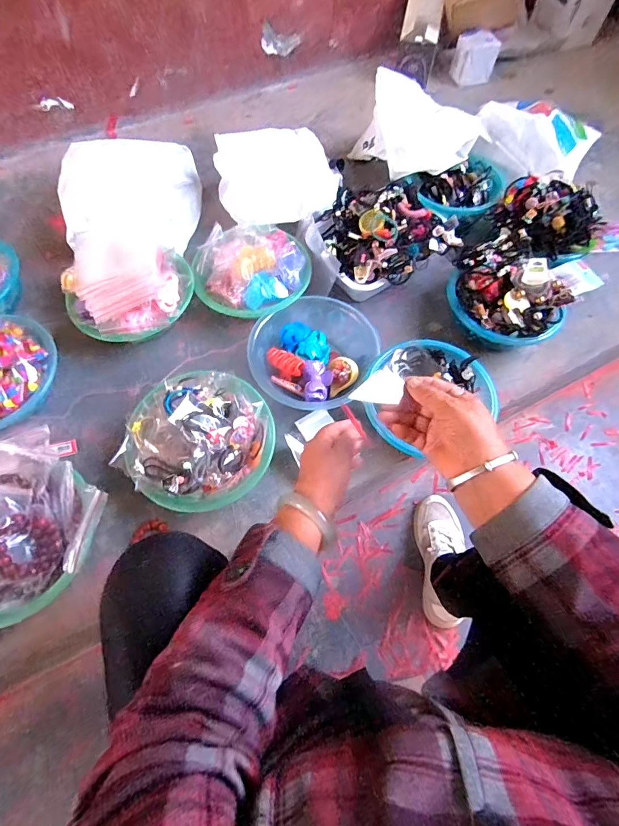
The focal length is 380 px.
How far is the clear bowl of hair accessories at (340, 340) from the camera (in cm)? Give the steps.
Endpoints: (247, 352), (380, 352)
Real span ~ 25.8 cm
Span in pixels = 380 - 247 = 133 px
Depth = focal length * real span / span in pixels = 380 * 25.8 / 133 = 73.7 cm
